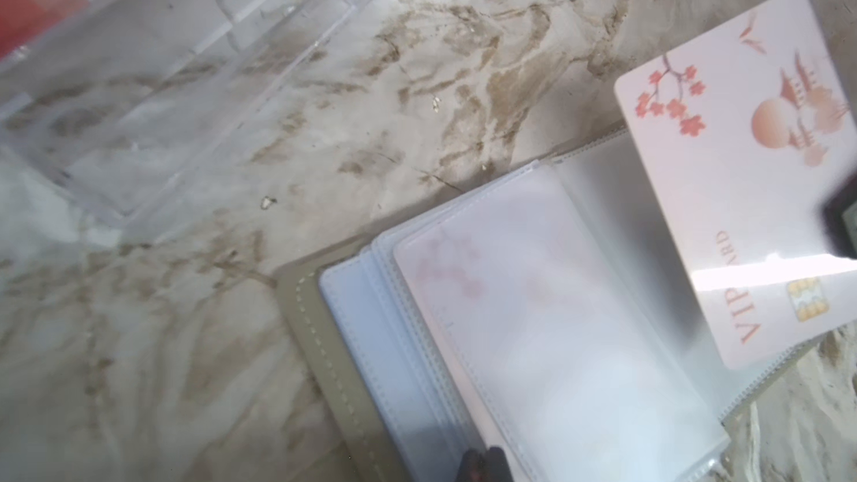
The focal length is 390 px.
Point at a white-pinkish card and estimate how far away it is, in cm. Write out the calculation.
Position in the image: (741, 125)
Edges: (706, 32), (825, 331)
Size in pixels = sqrt((825 - 706)^2 + (331 - 32)^2) = 322 px
Actual size ≈ 8.6 cm
Depth = focal length * actual size / size in pixels = 390 * 8.6 / 322 = 10.4 cm
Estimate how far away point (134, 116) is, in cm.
10.4
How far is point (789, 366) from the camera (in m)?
0.148
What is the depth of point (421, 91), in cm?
13.6
